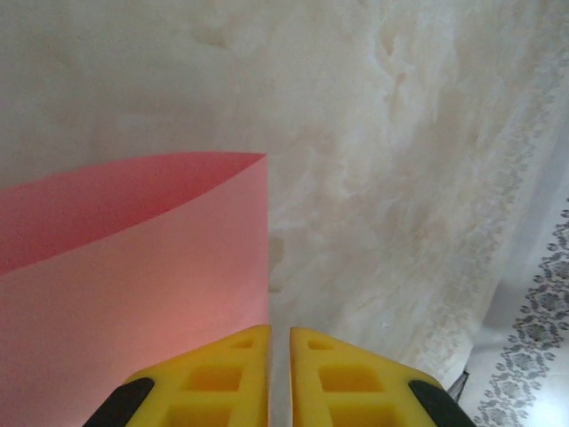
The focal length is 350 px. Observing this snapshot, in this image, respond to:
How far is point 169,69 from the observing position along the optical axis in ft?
0.280

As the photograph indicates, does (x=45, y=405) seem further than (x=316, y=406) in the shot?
Yes

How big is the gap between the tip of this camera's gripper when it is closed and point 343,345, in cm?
2.1

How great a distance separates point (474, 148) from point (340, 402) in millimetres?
264

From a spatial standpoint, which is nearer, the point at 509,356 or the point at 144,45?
the point at 144,45

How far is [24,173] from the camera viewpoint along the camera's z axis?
0.071m

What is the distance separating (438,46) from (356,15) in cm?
7.5

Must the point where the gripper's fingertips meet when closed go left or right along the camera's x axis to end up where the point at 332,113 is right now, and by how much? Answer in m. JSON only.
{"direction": "right", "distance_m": 0.020}

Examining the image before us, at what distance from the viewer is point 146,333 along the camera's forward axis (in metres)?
0.095

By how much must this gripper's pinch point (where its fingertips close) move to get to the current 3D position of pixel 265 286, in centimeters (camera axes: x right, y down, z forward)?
(-0.6, -0.7, 4.4)

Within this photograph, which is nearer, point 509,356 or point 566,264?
point 566,264

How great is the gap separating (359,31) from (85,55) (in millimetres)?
98

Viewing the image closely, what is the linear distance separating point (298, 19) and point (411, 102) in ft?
0.296

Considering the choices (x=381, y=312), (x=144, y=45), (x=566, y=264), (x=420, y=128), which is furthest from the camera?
(x=566, y=264)

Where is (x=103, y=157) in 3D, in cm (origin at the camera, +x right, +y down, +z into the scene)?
(-4.1, -1.4, 8.1)

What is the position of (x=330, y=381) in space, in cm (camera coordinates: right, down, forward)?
(1.1, 3.4, 7.1)

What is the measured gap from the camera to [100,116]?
0.256 ft

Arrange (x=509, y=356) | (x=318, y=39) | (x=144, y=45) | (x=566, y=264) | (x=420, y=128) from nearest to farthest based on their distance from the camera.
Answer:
(x=144, y=45) < (x=318, y=39) < (x=420, y=128) < (x=566, y=264) < (x=509, y=356)

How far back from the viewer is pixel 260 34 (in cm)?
10.0

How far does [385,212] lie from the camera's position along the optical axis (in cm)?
19.3

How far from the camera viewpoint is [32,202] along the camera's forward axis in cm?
7.2

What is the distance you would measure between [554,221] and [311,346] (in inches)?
26.63

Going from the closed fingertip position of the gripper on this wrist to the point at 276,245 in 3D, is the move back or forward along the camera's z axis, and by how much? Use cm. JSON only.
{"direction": "forward", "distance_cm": 4.3}

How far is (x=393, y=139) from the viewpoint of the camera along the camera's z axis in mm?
173

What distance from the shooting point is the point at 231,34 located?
0.308ft

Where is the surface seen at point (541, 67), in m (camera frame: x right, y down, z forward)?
(0.251, -0.142, 0.330)

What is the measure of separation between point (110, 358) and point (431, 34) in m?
0.188
